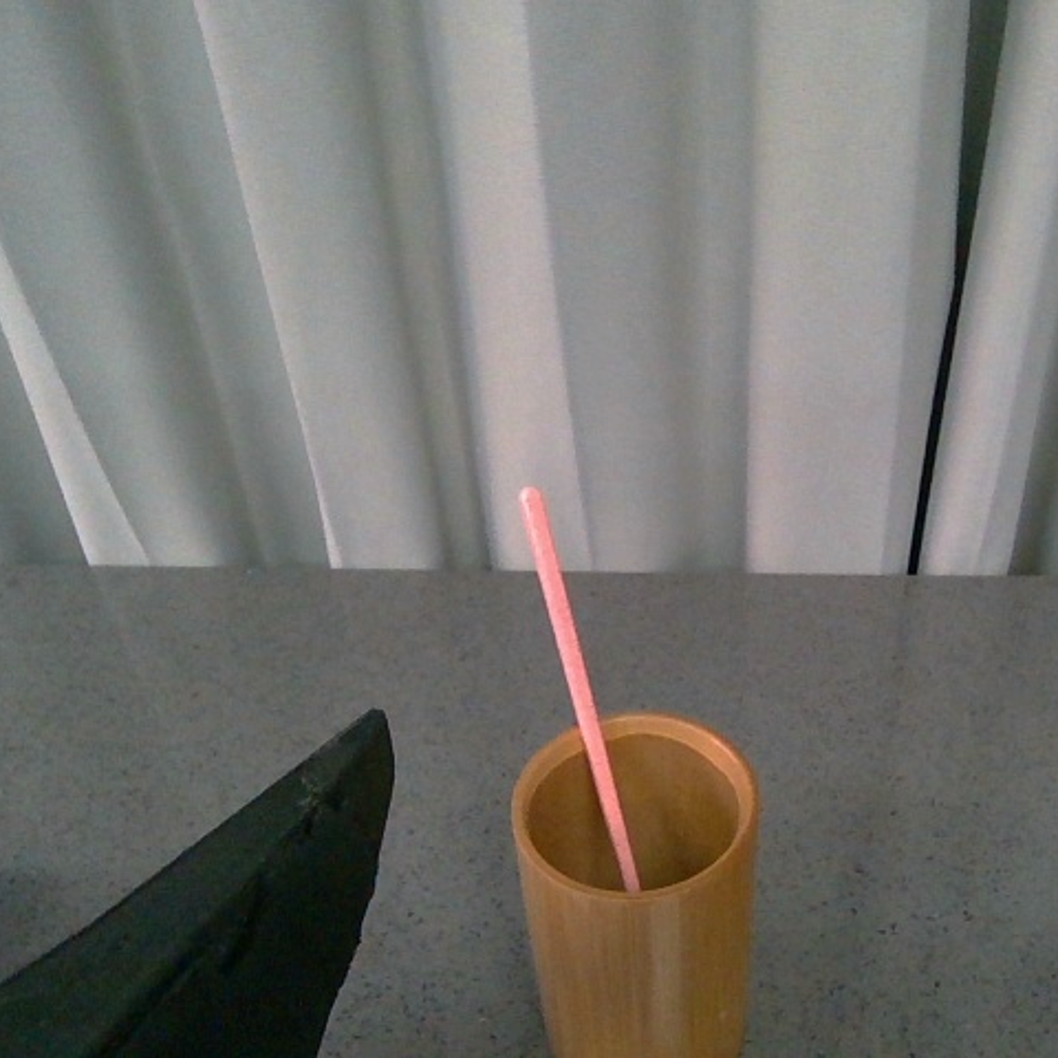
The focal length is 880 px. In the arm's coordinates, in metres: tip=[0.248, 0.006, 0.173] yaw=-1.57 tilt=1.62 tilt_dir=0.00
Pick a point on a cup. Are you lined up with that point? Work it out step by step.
Cup: pixel (644, 970)
Where the gripper would land, going straight down: below the picture
Gap right in the picture ≈ -0.019 m
Gap up in the picture ≈ 0.101 m
Picture right, in the arm's axes = (cos(yaw), sin(yaw)) = (cos(-1.57), sin(-1.57)) = (0.001, -1.000)
Picture up, in the arm's axes = (-sin(yaw), cos(yaw)) = (1.000, 0.001)
Move = gap right × picture right + gap up × picture up = -0.019 × (0.001, -1.000) + 0.101 × (1.000, 0.001) = (0.101, 0.019) m
Goal = tip + move = (0.248, 0.006) + (0.101, 0.019) = (0.349, 0.025) m
Length of the move = √(0.101² + 0.019²) = 0.103 m
Lined up (within 0.02 m)? 0.103 ≥ 0.02, so no
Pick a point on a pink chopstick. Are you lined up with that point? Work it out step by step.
Pink chopstick: pixel (536, 516)
Where the gripper would land, going straight down: below the picture
Gap right in the picture ≈ -0.055 m
Gap up in the picture ≈ 0.196 m
Picture right, in the arm's axes = (cos(yaw), sin(yaw)) = (cos(-1.57), sin(-1.57)) = (0.001, -1.000)
Picture up, in the arm's axes = (-sin(yaw), cos(yaw)) = (1.000, 0.001)
Move = gap right × picture right + gap up × picture up = -0.055 × (0.001, -1.000) + 0.196 × (1.000, 0.001) = (0.196, 0.055) m
Goal = tip + move = (0.248, 0.006) + (0.196, 0.055) = (0.444, 0.061) m
Length of the move = √(0.196² + 0.055²) = 0.204 m
Lined up (within 0.02 m)? 0.204 ≥ 0.02, so no
